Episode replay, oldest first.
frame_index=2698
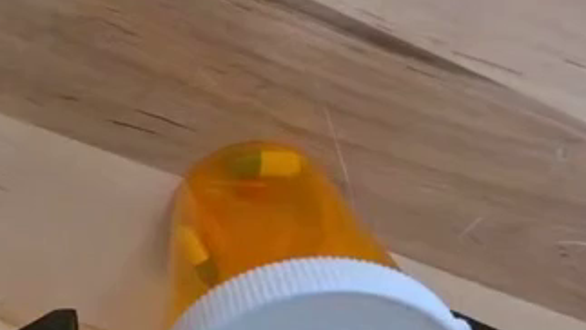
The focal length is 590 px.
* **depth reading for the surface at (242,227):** 107 millimetres
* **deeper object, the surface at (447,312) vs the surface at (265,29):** the surface at (265,29)
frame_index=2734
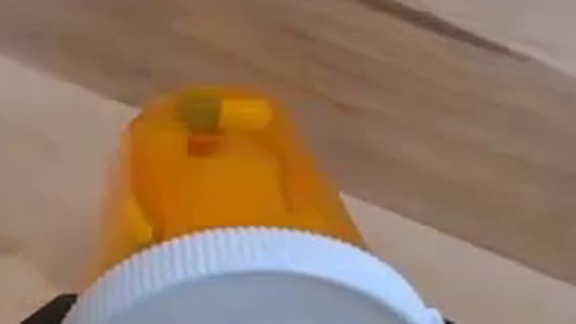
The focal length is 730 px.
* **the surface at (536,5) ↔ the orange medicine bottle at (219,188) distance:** 97 millimetres
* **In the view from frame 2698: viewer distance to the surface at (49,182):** 124 millimetres
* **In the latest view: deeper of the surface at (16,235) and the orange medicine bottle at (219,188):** the surface at (16,235)
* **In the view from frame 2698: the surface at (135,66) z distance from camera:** 120 millimetres
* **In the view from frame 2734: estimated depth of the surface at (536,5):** 164 millimetres
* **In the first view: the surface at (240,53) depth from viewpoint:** 123 millimetres
